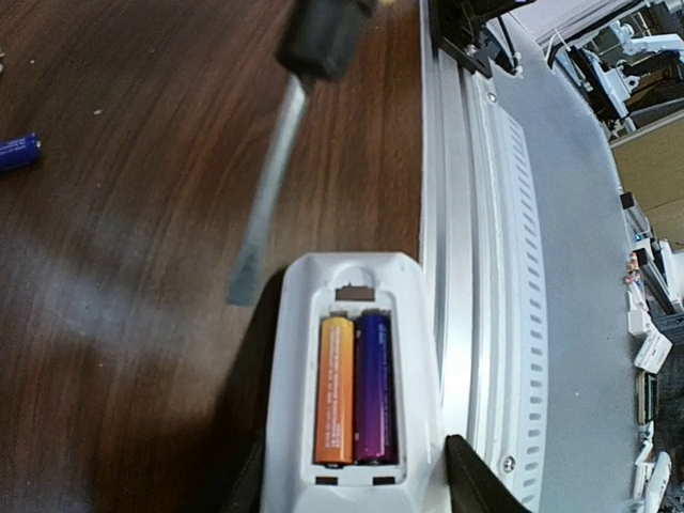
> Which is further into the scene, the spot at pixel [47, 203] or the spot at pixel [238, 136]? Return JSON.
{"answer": "spot at pixel [238, 136]"}
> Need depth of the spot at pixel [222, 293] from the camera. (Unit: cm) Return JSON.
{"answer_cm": 11.7}
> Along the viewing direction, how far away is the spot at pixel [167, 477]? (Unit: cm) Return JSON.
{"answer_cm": 9.0}
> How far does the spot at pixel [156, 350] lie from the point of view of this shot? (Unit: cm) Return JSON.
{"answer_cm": 10.0}
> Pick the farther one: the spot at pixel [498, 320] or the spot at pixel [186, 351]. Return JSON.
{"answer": "spot at pixel [498, 320]"}
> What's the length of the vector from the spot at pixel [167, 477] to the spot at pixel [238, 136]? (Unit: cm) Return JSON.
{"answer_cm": 12.7}
